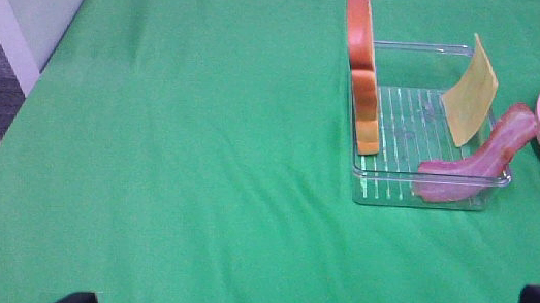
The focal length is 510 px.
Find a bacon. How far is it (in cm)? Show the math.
Pixel: (515, 128)
Opposite edges: (421, 196), (537, 121)
Apparent size = sqrt((537 - 421)^2 + (196 - 121)^2) = 138 px
Actual size ≈ 11.2 cm
Distance = focal length * actual size / apparent size = 510 * 11.2 / 138 = 41.4 cm
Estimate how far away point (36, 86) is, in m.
0.546
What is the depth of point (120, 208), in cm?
44.7
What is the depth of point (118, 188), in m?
0.462
